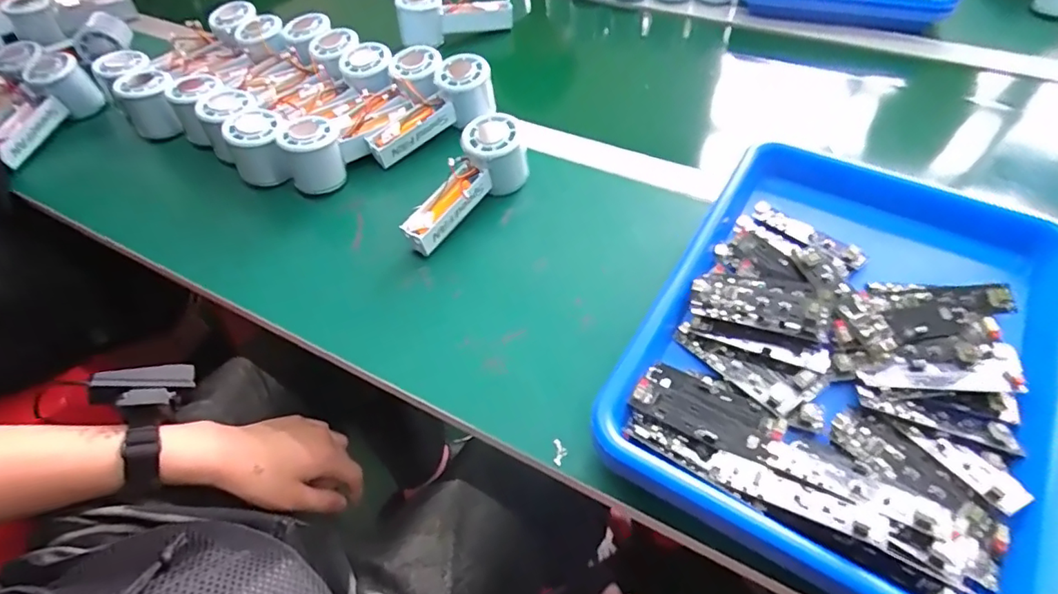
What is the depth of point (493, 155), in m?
0.501
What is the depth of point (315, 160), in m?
0.524
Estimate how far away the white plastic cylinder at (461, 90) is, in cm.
57.7
